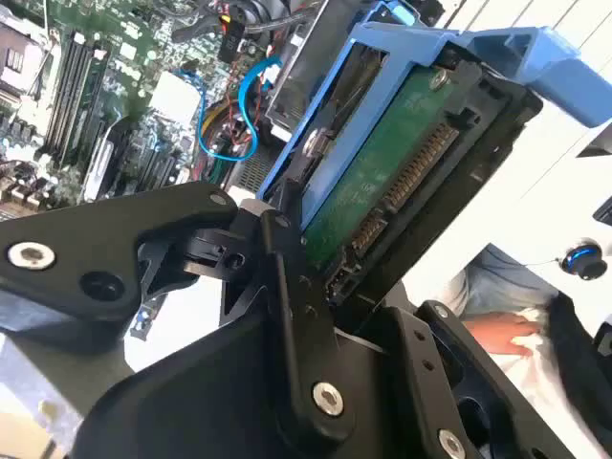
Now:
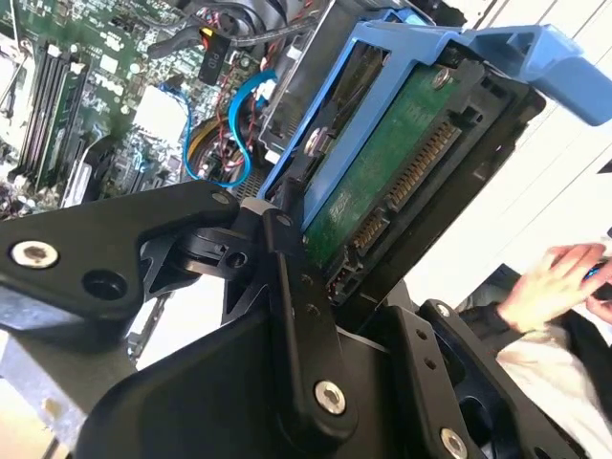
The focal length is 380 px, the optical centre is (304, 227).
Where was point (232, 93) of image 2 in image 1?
[240, 78]
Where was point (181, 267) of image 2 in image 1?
on the gripper
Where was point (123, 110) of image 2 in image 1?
[140, 94]
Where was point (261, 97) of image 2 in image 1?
[267, 80]
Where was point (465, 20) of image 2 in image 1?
[443, 10]
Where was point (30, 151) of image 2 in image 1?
[54, 132]
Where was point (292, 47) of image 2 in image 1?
[295, 35]
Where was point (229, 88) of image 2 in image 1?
[237, 73]
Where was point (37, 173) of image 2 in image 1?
[61, 152]
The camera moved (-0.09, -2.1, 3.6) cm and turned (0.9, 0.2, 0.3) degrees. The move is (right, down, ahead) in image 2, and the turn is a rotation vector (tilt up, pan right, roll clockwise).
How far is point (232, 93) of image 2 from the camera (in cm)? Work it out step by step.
In image 1: (240, 78)
Lens distortion: small
Corrected for the turn = (240, 78) rotated by (-0.9, -0.2, -0.3) degrees = (238, 85)
Disparity in y = 85 - 93 = -8 px, too small to triangulate
Estimated depth ≈ 35.4 cm
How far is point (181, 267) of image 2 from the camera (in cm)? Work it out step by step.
In image 1: it moves with the camera, so can't triangulate
Estimated depth ≈ 10.4 cm
